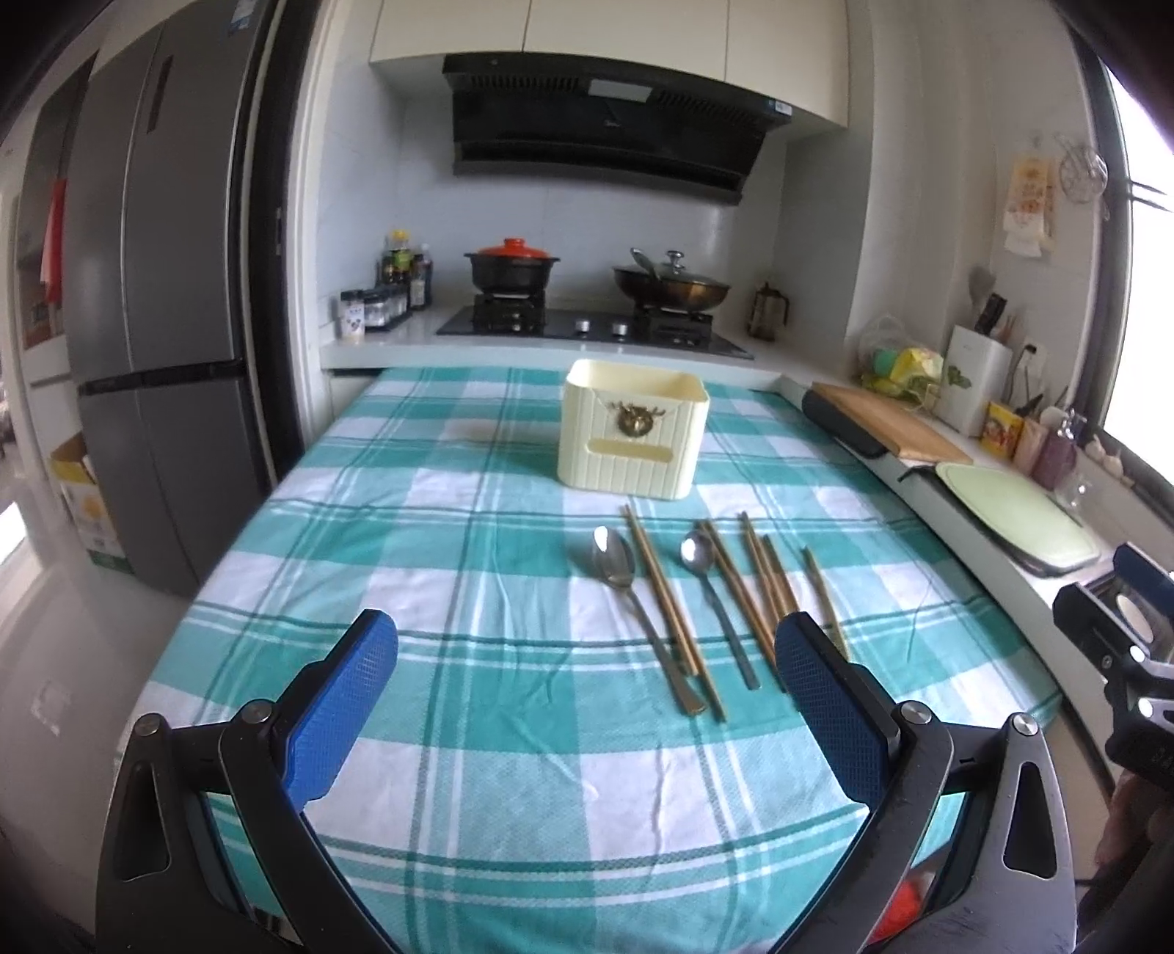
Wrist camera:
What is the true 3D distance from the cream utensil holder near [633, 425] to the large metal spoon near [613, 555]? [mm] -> 152 mm
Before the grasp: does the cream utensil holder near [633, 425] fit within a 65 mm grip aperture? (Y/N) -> N
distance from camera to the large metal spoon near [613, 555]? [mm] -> 406 mm
